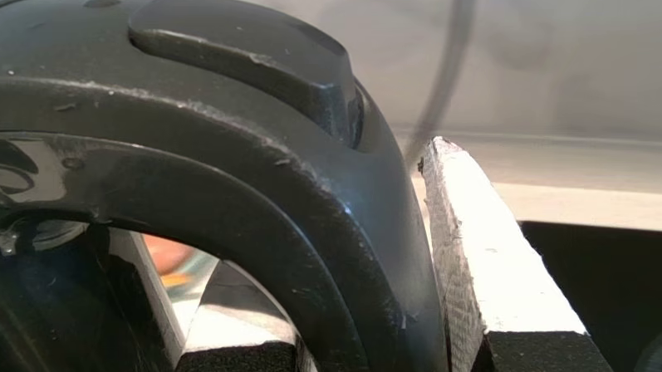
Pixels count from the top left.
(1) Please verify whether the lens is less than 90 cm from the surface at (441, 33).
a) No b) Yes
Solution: b) Yes
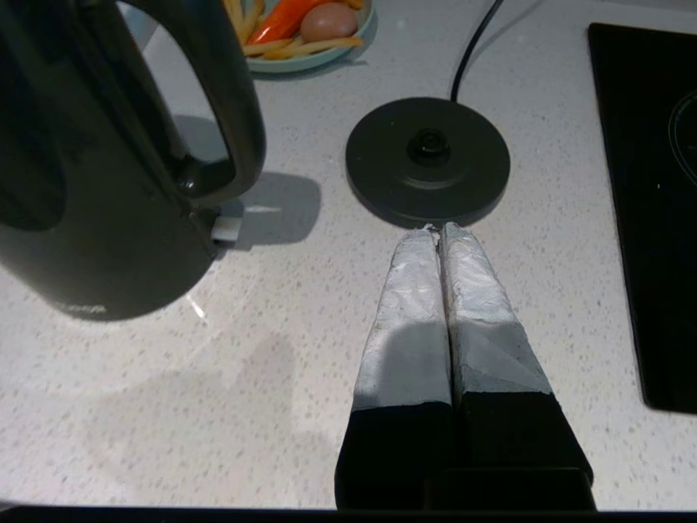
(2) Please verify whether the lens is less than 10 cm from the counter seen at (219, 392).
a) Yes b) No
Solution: b) No
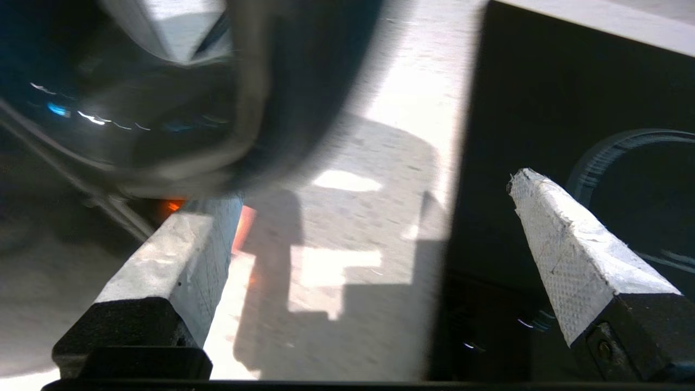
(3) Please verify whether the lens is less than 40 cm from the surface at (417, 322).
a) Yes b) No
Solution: a) Yes
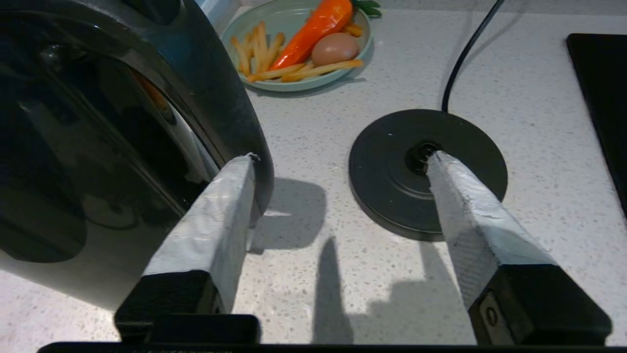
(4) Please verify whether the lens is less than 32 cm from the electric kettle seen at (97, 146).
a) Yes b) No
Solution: a) Yes
